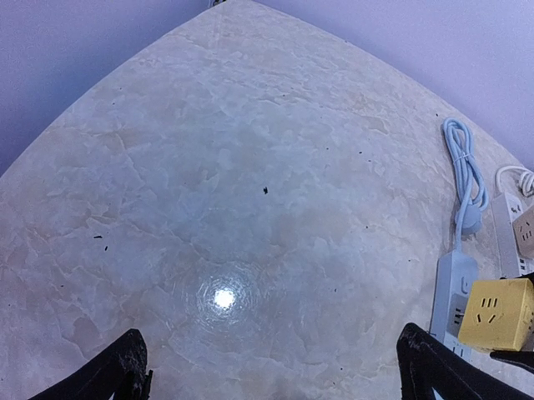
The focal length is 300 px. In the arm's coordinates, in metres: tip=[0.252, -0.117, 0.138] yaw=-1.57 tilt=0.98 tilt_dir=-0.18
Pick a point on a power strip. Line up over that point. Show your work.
Power strip: at (506, 207)
Where the gripper would land: (226, 346)
Offset right in the image ≈ 0.381 m
Offset up in the image ≈ 0.141 m
Image right, in the arm's axes = (cos(yaw), sin(yaw)) = (cos(-1.57), sin(-1.57)) = (0.001, -1.000)
Image up, in the arm's axes = (-sin(yaw), cos(yaw)) = (1.000, 0.001)
Move = offset right × image right + offset up × image up = 0.381 × (0.001, -1.000) + 0.141 × (1.000, 0.001) = (0.141, -0.381) m
New position = tip + move = (0.252, -0.117) + (0.141, -0.381) = (0.393, -0.498) m
Distance to move = √(0.141² + (-0.381)²) = 0.406 m
Lined up before moving (within 0.02 m)? 0.406 ≥ 0.02, so no
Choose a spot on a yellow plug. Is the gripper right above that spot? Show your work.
Yellow plug: at (499, 312)
Where the gripper would land: (226, 346)
Offset right in the image ≈ 0.205 m
Offset up in the image ≈ 0.000 m
Image right, in the arm's axes = (cos(yaw), sin(yaw)) = (cos(-1.57), sin(-1.57)) = (0.001, -1.000)
Image up, in the arm's axes = (-sin(yaw), cos(yaw)) = (1.000, 0.001)
Move = offset right × image right + offset up × image up = 0.205 × (0.001, -1.000) + 0.000 × (1.000, 0.001) = (0.000, -0.205) m
New position = tip + move = (0.252, -0.117) + (0.000, -0.205) = (0.252, -0.322) m
Distance to move = √(0.000² + (-0.205)²) = 0.205 m
Lined up (within 0.02 m)? 0.205 ≥ 0.02, so no
